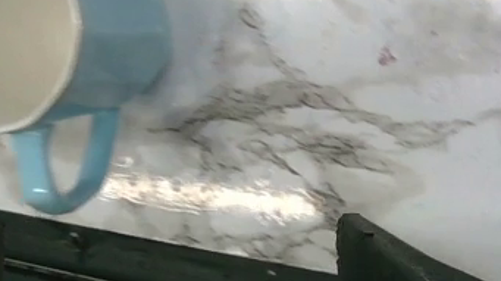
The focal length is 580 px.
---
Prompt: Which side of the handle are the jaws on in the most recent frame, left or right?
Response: right

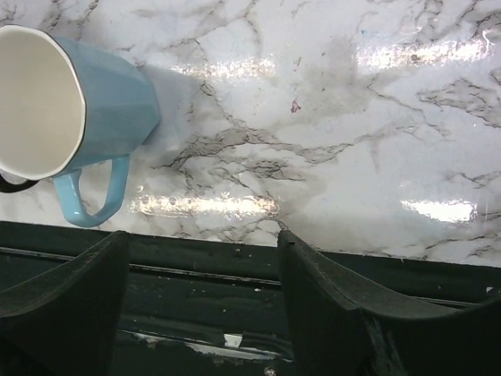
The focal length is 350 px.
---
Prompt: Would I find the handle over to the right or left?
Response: left

